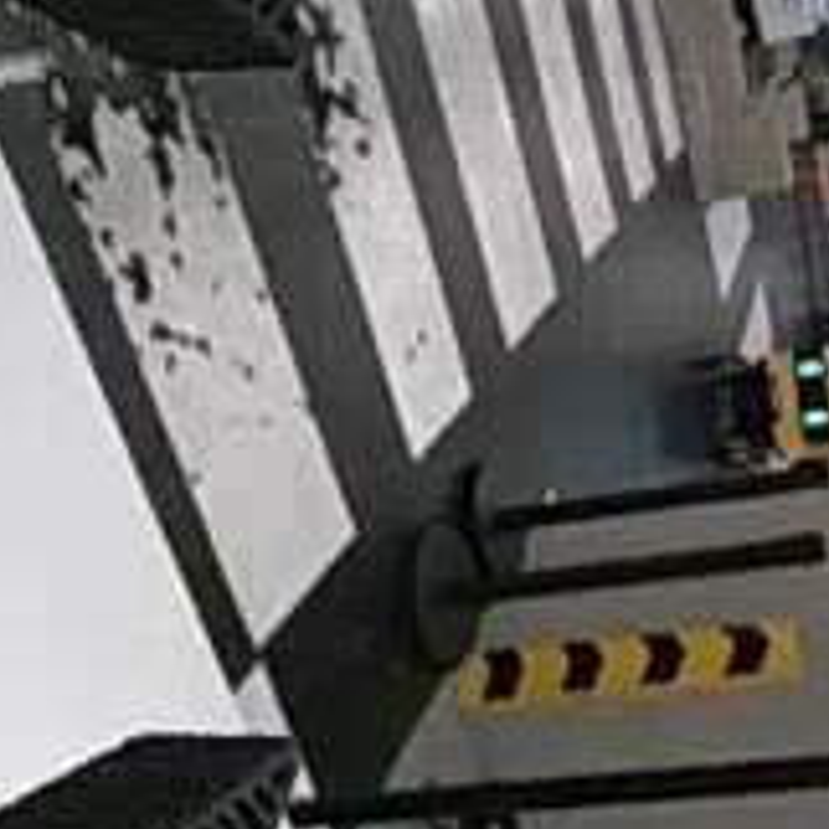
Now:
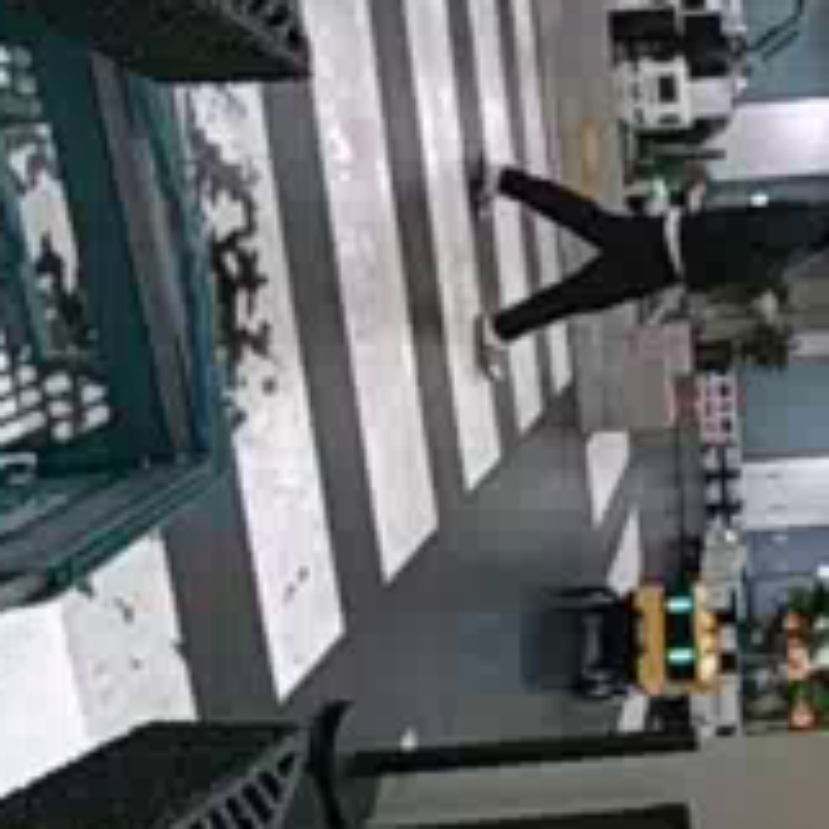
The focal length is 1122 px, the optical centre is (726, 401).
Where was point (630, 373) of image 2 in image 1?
[741, 132]
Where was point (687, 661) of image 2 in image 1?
[823, 424]
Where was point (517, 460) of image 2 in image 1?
[633, 230]
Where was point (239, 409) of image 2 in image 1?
[334, 171]
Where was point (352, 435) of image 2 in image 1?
[457, 200]
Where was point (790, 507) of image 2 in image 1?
out of view
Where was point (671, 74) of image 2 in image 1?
out of view
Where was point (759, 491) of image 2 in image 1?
out of view
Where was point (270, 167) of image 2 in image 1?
out of view
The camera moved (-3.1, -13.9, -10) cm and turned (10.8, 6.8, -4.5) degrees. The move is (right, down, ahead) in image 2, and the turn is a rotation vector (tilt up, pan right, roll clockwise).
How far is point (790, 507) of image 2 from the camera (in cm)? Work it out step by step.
Same point in image 1: out of view, so can't triangulate
Estimated depth ≈ 1190.2 cm
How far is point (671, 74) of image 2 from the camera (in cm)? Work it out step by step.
Same point in image 1: out of view, so can't triangulate
Estimated depth ≈ 876.5 cm
